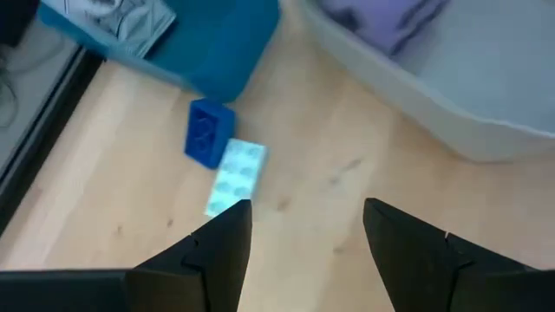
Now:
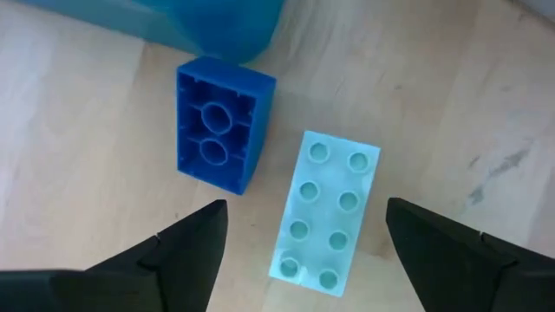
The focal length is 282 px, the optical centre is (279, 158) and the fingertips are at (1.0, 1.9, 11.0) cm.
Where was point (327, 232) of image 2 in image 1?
[233, 188]
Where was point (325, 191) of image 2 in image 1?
[235, 166]
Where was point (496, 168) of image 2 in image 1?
[344, 167]
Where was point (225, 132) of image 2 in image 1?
[206, 134]
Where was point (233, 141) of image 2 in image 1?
[210, 140]
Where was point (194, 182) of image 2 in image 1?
[191, 160]
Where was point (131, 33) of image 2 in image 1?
[176, 84]
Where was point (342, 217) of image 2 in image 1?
[242, 180]
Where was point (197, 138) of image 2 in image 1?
[195, 137]
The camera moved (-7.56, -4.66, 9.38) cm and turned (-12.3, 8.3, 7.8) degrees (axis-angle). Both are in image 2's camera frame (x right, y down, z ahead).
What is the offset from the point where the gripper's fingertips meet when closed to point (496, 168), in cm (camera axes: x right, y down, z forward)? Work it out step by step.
In image 1: (344, 167)
Lens distortion: small
Corrected for the turn = (344, 167) rotated by (12.3, -8.3, -7.8) degrees = (299, 100)
Parallax in x = 299 - 496 = -197 px
Pixels from centre = 299 - 279 = 20 px
Depth = (focal length × move right - pixels from centre × move ahead) / parallax = (282 × (-7.56) - 20 × 9.38) / (-197) = (-2131.92 - 187.6) / (-197) = -2319.52 / (-197) = 11.8 cm
Right of the camera = (x - centre x) × depth / focal length = (496 - 279) × 11.8 / 282 = 9.1 cm
Down from the camera = (y - centre y) × depth / focal length = (168 - 158) × 11.8 / 282 = 0.4 cm
From the fingertips = (right, down, depth) - fingertips = (9.1, 0.4, 11.8) - (1.0, 1.9, 11.0) = (8.1, -1.5, 0.8) cm
If I closed now, would that point be between the fingertips? no
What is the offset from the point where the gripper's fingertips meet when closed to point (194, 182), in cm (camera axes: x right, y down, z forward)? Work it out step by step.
In image 1: (191, 160)
Lens distortion: small
Corrected for the turn = (191, 160) rotated by (12.3, -8.3, -7.8) degrees = (139, 113)
Parallax in y = 113 - 182 = -69 px
Pixels from centre = 113 - 158 = -45 px
Depth = (focal length × move down - pixels from centre × move ahead) / parallax = (282 × (-4.66) - (-45) × 9.38) / (-69) = (-1314.12 - (-422.1)) / (-69) = -892.02 / (-69) = 12.9 cm
Right of the camera = (x - centre x) × depth / focal length = (194 - 279) × 12.9 / 282 = -3.9 cm
Down from the camera = (y - centre y) × depth / focal length = (182 - 158) × 12.9 / 282 = 1.1 cm
From the fingertips = (right, down, depth) - fingertips = (-3.9, 1.1, 12.9) - (1.0, 1.9, 11.0) = (-4.9, -0.8, 1.9) cm
If I closed now, would that point be between the fingertips? no
